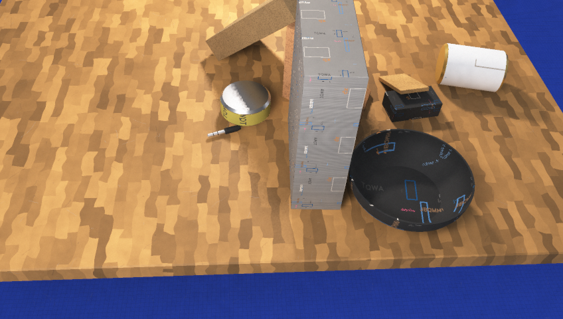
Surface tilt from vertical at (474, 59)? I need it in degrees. 59
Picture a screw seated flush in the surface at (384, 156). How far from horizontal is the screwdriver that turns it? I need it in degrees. 50
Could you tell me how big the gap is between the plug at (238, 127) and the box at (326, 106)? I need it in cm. 7.9
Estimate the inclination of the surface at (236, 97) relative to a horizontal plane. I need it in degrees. 0
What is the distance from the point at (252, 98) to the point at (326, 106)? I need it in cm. 27.7
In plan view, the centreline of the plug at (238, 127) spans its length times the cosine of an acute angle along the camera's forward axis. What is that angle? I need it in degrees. 64
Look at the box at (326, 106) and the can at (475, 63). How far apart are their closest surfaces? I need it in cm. 21.8
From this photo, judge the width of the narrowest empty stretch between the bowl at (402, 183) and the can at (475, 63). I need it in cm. 17.8
